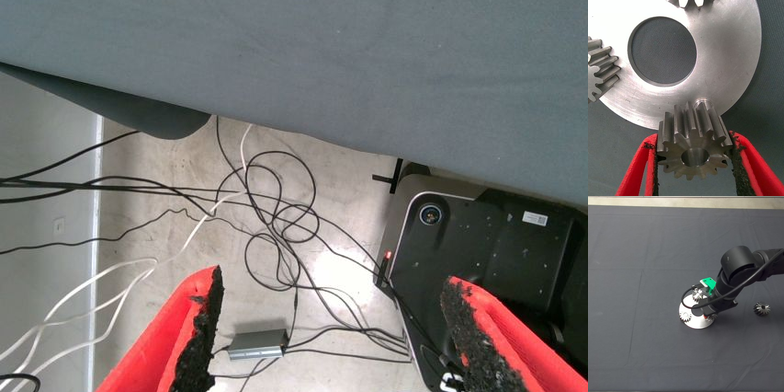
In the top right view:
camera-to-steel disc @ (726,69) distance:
11.7 cm.
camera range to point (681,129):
8.1 cm.
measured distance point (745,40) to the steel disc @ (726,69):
2.3 cm.
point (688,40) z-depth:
11.4 cm.
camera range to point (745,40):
10.7 cm.
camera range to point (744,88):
12.3 cm.
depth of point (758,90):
13.2 cm.
